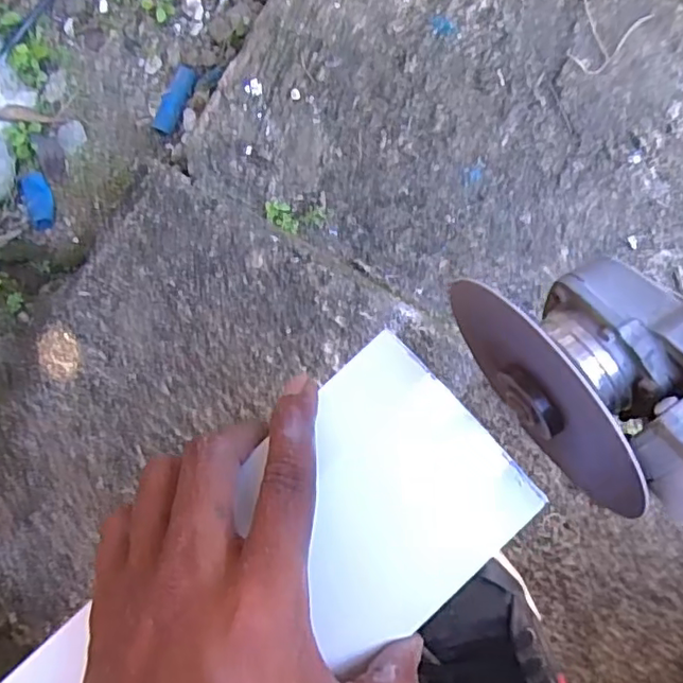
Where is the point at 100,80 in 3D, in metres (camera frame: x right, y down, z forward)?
(-0.237, -0.257, 0.606)

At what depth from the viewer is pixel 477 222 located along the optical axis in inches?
21.54

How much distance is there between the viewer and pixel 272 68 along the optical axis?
1.801 ft

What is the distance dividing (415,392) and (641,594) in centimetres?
32.7

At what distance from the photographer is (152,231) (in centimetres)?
46.0

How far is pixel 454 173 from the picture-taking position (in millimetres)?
547

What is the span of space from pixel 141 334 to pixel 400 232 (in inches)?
9.43

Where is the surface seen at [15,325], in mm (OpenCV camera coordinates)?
(-261, -13, 494)

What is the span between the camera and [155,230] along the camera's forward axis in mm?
460

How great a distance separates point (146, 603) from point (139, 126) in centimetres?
52.0

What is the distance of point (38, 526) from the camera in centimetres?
47.1

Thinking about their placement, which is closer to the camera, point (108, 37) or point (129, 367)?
point (129, 367)

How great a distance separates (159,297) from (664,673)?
46.8 cm

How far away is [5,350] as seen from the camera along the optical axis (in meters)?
0.484

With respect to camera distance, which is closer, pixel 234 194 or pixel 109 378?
pixel 109 378

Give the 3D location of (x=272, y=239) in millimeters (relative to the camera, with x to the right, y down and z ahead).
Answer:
(-52, -77, 462)

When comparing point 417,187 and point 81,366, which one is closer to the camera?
point 81,366

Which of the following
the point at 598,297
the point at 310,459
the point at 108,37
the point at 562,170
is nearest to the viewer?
the point at 598,297

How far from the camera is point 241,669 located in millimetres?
183

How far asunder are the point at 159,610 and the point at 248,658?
0.106 ft

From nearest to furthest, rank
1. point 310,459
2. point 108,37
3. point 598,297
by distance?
point 598,297, point 310,459, point 108,37

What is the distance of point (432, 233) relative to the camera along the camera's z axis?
0.550 metres

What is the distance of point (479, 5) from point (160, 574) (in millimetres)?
537
